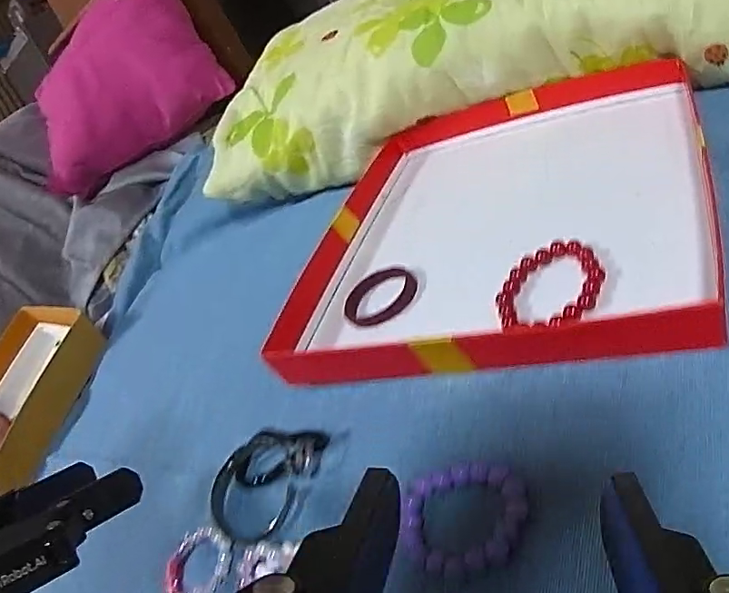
What's the depth to the spot at pixel (194, 439)? (Unit: centimeters)
=> Maybe 38.2 centimeters.
Which is nearer to the camera, would you say: the spot at pixel (471, 533) or the spot at pixel (346, 128)?
=> I'd say the spot at pixel (471, 533).
Find the distance between the spot at pixel (300, 579) and the camera. (Unit: centimeters)
=> It's about 8.4 centimeters away.
Depth to the spot at pixel (598, 419), please. (Unit: centimeters)
=> 21.8 centimeters, roughly.
